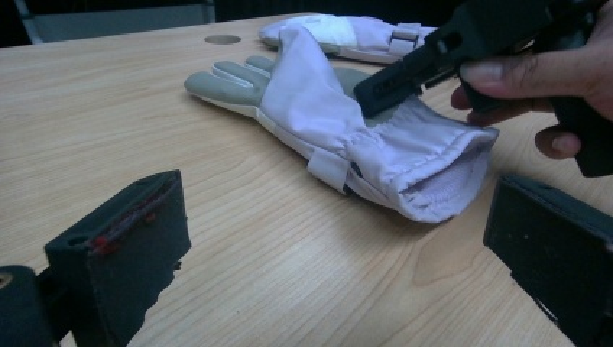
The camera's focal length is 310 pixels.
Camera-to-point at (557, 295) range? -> about 2.7 inches
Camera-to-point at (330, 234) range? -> about 6.6 inches
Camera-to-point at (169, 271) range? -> about 3.2 inches
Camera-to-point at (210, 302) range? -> about 5.2 inches
